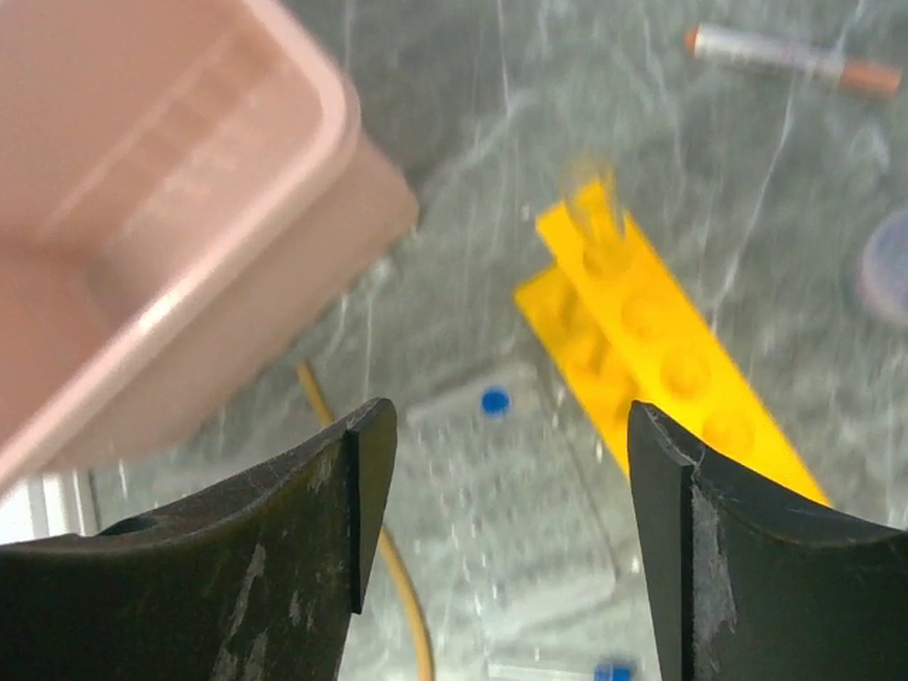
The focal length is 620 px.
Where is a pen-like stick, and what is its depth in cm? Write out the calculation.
Position in the image: (786, 57)
Edges: (686, 37), (899, 82)
Apparent size = √((899 - 686)² + (82 - 37)²) = 218 px
Actual size ≈ 12.4 cm
Distance = focal length × actual size / apparent size = 620 × 12.4 / 218 = 35.3 cm
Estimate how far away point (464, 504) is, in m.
0.378
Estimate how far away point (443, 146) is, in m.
0.408
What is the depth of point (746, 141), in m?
0.364
